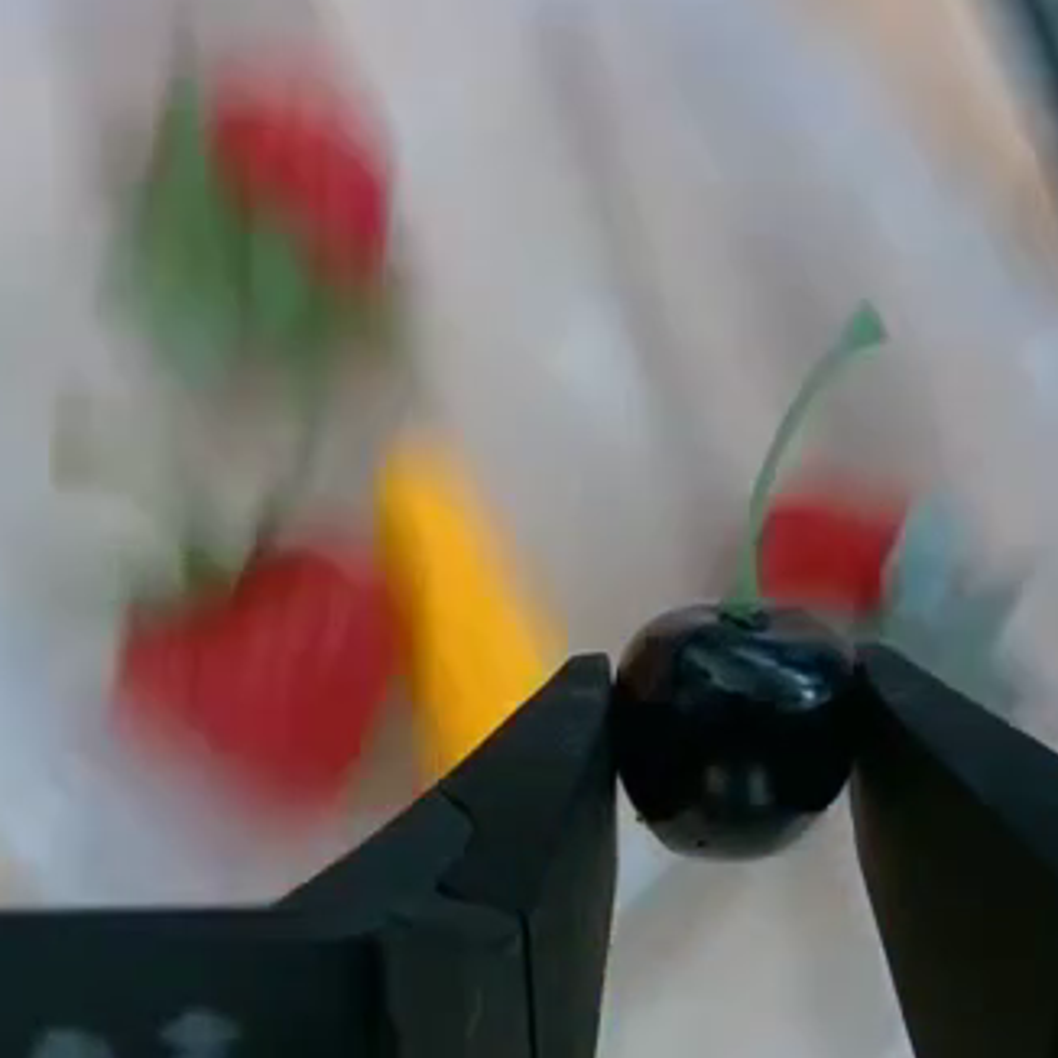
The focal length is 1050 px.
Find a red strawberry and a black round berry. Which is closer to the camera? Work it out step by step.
Red strawberry: at (254, 670), depth ≈ 14.1 cm
Black round berry: at (738, 683), depth ≈ 9.3 cm
Comparison: 9.3 < 14.1
Closer to the camera: black round berry
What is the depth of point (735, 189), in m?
0.195
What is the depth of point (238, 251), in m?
0.159
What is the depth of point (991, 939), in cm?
7.0
